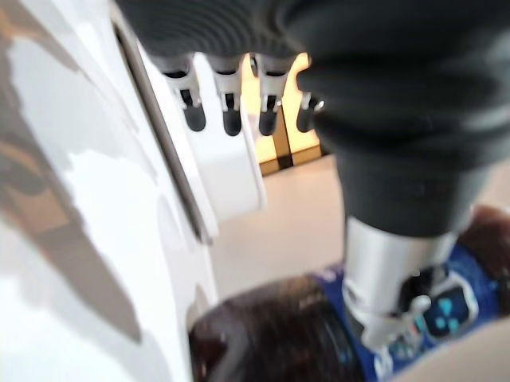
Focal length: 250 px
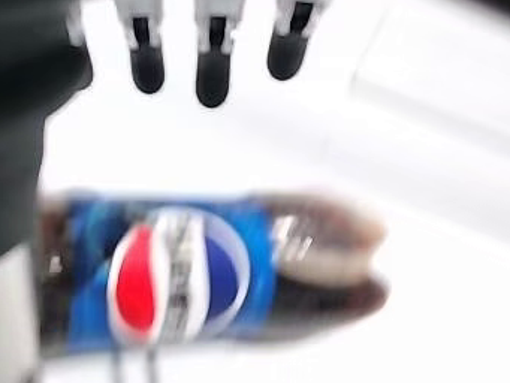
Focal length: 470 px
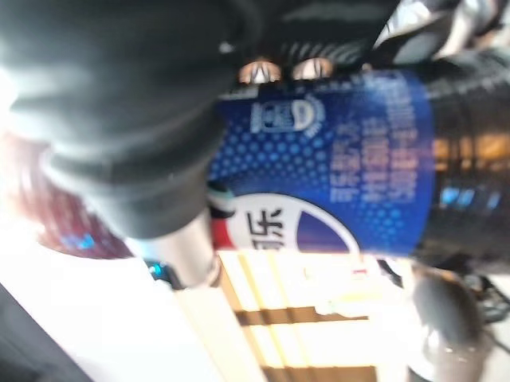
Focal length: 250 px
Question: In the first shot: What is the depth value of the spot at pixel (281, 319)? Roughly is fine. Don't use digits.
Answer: Thirteen centimetres.

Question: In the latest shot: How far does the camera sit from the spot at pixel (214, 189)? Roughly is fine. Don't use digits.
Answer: Six centimetres.

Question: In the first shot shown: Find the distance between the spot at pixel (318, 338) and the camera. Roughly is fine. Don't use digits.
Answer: Twelve centimetres.

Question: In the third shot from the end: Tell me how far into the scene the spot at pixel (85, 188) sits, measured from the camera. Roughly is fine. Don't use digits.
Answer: Nine centimetres.

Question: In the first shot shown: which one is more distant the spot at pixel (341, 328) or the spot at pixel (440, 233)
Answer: The spot at pixel (341, 328).

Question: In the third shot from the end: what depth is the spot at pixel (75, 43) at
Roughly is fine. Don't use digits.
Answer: Twelve centimetres.

